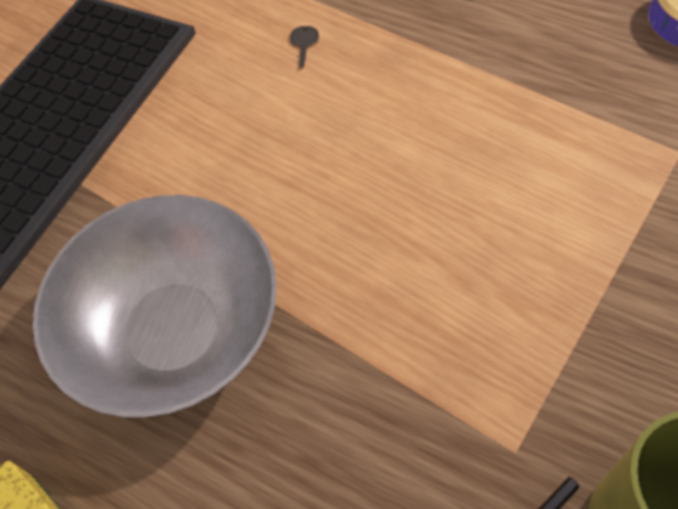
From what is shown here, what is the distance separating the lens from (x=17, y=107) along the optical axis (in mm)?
652

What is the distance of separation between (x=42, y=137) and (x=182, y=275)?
0.610 ft

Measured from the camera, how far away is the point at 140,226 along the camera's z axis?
56.2 centimetres

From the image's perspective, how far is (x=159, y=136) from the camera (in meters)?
0.648

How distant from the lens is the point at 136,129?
2.144 ft

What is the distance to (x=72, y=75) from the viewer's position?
2.192 feet

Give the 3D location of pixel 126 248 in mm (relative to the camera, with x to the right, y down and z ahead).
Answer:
(-158, -5, 565)

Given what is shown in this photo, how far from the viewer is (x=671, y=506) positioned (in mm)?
476

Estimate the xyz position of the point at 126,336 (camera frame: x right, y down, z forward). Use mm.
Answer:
(-153, 59, 550)

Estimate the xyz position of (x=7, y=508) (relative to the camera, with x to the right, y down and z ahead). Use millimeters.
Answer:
(-197, 150, 459)

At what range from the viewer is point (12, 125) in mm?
645

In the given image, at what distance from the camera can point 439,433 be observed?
50.8 centimetres

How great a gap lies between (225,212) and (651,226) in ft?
1.033

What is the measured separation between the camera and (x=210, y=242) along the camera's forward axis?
0.565m
